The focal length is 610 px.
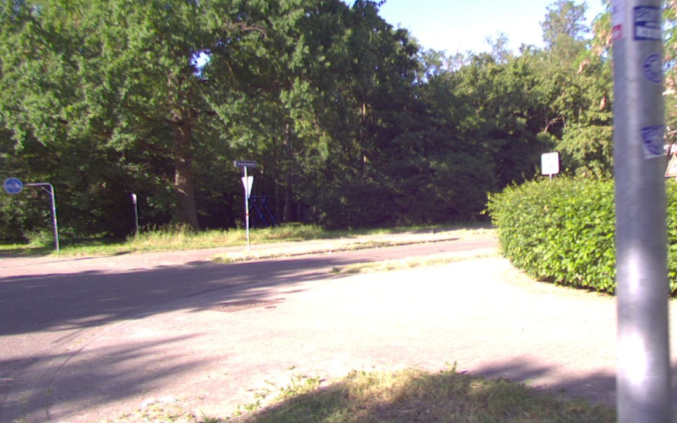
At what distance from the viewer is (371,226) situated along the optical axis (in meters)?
36.6

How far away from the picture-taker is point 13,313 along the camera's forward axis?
431 inches

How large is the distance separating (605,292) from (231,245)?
65.2ft

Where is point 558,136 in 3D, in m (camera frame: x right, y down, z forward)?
(17.63, -5.84, 47.77)

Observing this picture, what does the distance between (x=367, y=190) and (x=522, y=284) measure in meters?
27.7

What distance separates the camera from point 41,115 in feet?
77.3

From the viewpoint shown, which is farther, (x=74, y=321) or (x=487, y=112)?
(x=487, y=112)

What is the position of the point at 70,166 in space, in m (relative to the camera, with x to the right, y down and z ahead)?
(-13.05, -2.16, 31.80)

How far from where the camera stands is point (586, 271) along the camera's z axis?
7.96 meters

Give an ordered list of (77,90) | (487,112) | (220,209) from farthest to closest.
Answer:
1. (220,209)
2. (487,112)
3. (77,90)

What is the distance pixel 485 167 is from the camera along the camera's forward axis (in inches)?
1540

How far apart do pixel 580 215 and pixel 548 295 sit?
1.20 metres

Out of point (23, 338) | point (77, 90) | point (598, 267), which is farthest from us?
point (77, 90)

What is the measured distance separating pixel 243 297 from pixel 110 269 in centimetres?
1044

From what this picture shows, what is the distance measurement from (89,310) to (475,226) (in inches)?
1078

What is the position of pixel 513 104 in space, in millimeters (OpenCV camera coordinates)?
(13452, -8016, 45891)

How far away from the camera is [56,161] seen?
105ft

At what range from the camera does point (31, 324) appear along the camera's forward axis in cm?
970

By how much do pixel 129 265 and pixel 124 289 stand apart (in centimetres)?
761

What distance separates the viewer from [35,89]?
23.2m

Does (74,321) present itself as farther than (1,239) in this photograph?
No

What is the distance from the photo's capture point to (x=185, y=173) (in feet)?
114
